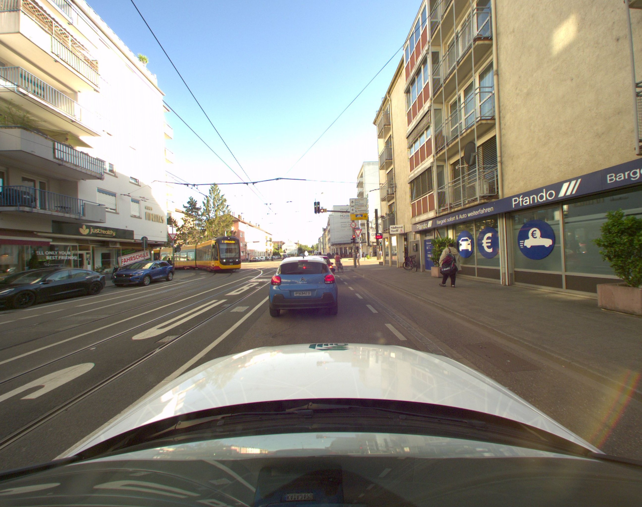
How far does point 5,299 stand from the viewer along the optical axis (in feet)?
28.4

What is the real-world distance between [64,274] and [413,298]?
1609cm

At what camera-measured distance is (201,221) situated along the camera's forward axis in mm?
58982

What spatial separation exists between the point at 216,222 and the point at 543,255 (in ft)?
201

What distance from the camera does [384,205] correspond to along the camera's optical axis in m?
22.1

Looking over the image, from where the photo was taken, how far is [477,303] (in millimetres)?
6068

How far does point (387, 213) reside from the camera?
21.1m

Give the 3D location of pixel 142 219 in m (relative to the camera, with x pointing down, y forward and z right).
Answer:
(-2.75, 20.83, -15.90)

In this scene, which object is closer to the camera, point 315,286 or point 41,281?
point 315,286

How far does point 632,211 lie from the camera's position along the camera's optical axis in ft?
16.3

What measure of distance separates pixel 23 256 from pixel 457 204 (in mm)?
22662

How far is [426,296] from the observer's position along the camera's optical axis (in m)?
7.34

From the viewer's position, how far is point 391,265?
21.1m

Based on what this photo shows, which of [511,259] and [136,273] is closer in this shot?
[511,259]

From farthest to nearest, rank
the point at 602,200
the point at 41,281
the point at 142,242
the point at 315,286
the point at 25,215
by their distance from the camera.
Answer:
the point at 142,242 > the point at 25,215 > the point at 41,281 > the point at 602,200 > the point at 315,286

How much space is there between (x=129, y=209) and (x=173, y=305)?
16.8 metres

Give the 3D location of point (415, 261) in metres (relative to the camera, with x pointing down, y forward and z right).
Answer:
(0.58, 15.68, 5.89)

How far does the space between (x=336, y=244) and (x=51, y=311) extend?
6435cm

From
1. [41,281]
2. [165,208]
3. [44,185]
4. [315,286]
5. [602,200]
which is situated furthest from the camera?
[165,208]

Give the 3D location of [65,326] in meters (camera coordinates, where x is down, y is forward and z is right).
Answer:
(1.76, 5.77, -6.25)

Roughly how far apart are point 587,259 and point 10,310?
18378 millimetres

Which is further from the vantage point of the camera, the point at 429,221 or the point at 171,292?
the point at 429,221

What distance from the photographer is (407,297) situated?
7.86 metres
